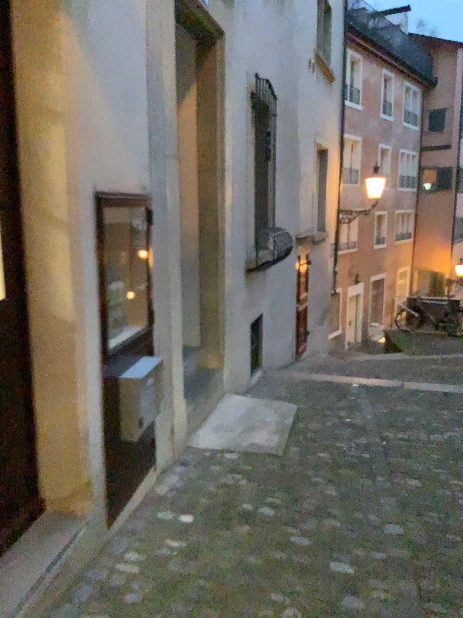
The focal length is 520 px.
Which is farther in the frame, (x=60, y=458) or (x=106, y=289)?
(x=106, y=289)

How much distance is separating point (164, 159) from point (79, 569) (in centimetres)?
206

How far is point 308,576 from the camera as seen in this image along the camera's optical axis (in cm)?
212

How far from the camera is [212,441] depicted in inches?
140

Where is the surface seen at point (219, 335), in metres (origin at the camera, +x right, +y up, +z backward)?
(-0.10, -0.30, -4.74)

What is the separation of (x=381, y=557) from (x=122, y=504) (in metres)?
1.21

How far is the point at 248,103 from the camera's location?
4.84m

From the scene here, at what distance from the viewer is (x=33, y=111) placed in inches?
73.0

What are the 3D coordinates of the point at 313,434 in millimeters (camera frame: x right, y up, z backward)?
(626, -997, -3912)

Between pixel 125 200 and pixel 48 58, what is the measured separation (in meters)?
0.68

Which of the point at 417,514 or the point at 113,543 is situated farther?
the point at 417,514

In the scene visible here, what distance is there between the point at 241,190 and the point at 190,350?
5.29 ft

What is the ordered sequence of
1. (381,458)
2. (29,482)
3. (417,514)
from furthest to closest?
(381,458)
(417,514)
(29,482)

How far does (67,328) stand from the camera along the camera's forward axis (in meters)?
2.03

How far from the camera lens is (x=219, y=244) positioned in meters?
4.48

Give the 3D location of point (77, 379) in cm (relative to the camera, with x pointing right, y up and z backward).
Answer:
(-61, -30, -206)

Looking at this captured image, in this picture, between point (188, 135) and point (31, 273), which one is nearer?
point (31, 273)

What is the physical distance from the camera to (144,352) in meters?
2.68

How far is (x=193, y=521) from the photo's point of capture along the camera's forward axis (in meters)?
2.54

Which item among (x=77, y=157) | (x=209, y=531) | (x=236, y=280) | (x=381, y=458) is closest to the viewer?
(x=77, y=157)

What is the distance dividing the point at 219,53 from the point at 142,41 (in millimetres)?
1998

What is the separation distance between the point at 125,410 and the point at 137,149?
1.24 m

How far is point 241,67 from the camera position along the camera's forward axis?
463cm
